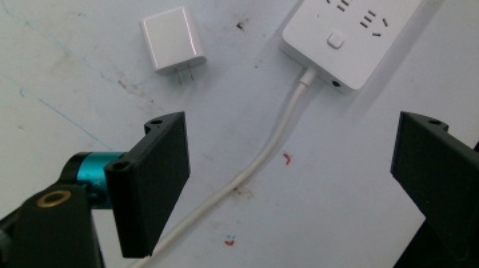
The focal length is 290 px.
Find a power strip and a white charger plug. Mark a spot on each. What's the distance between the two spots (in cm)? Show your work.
Power strip: at (354, 12), depth ≈ 25.3 cm
White charger plug: at (168, 28), depth ≈ 25.2 cm
Difference across the image ≈ 16.3 cm
Depth difference = 25.3 - 25.2 = 0.1 cm
Distance = sqrt(difference across the image^2 + depth difference^2) = sqrt(16.3^2 + 0.1^2) = 16.3 cm
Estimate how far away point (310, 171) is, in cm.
27.3
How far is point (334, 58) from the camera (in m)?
0.249
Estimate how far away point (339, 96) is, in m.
0.278
